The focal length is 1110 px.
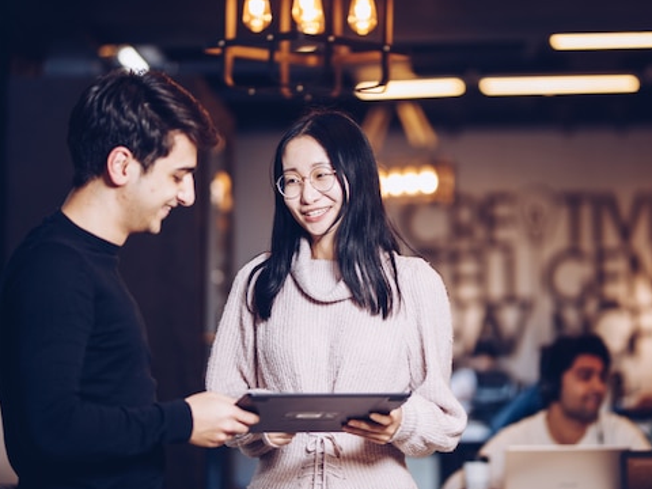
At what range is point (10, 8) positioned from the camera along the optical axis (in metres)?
5.90

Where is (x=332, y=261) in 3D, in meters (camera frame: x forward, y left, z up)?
(2.56, -0.01, -0.04)

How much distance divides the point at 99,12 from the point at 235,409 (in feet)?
15.0

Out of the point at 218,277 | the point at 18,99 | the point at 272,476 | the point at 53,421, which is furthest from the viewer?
the point at 218,277

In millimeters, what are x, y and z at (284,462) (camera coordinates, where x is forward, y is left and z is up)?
(2455, 92, -484)

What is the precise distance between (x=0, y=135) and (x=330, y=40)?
2565 millimetres

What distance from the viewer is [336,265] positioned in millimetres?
2553

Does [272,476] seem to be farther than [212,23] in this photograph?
No

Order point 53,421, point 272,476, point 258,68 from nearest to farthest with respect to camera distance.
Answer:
point 53,421 < point 272,476 < point 258,68

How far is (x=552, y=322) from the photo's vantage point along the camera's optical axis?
1011cm

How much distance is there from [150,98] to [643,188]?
862 cm

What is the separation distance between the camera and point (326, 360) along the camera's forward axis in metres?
2.47

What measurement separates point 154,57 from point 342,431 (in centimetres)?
657

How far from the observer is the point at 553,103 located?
982cm

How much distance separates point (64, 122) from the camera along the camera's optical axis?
5.47 m

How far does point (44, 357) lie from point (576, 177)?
879 cm

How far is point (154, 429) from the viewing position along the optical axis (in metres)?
2.00

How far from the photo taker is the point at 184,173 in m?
2.21

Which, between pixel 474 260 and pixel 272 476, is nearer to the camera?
pixel 272 476

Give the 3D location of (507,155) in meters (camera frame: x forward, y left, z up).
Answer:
(10.35, -1.70, 0.84)

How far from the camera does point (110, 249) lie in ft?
6.94

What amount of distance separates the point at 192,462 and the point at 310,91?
214 cm
